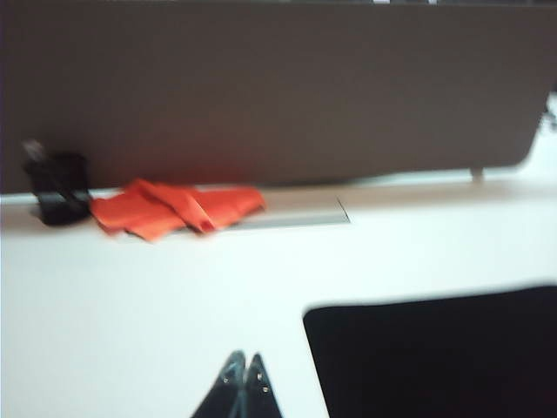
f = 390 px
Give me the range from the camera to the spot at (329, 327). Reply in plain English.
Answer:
Around 465 mm.
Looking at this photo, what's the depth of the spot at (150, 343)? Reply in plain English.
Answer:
About 446 mm.
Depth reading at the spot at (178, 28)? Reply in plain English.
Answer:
Looks like 610 mm.
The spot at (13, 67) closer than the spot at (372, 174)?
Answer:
yep
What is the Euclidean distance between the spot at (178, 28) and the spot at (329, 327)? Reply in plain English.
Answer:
I'd say 492 mm.
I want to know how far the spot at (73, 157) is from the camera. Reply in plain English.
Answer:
It's roughly 681 mm from the lens.
